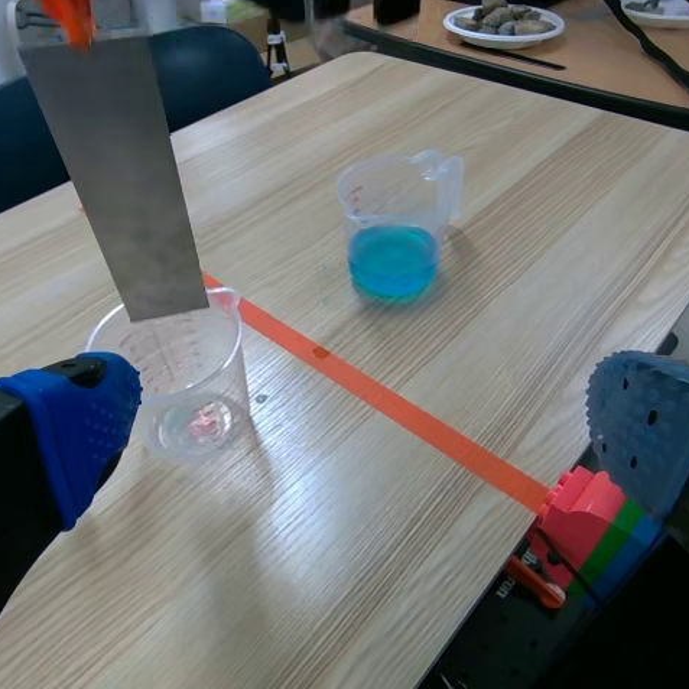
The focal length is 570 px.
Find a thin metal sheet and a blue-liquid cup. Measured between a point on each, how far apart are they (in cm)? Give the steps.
Thin metal sheet: at (98, 96), depth ~ 20.1 cm
Blue-liquid cup: at (399, 198), depth ~ 48.4 cm
Difference across the image ~ 15.2 cm
Depth difference = 48.4 - 20.1 = 28.3 cm
Straight-line distance = sqrt(difference across the image**2 + depth difference**2) = sqrt(15.2**2 + 28.3**2) = 32.1 cm
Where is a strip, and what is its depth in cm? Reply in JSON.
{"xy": [477, 458], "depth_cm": 36.2}
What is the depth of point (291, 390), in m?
0.411
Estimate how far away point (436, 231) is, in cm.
44.3
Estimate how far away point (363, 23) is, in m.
0.950
